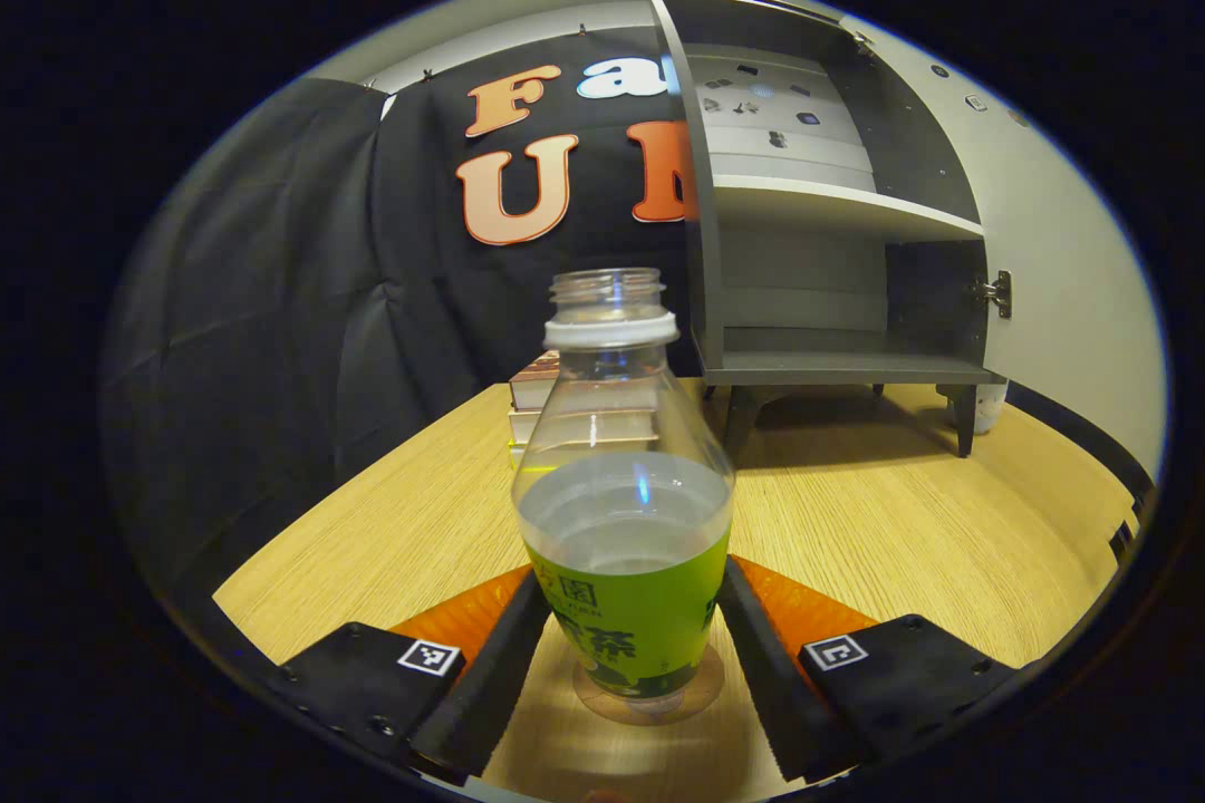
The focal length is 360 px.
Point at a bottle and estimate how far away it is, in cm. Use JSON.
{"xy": [624, 481], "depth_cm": 8.6}
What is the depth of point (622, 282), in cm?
8.4
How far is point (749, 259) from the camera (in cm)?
49.2
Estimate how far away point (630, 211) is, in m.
0.646
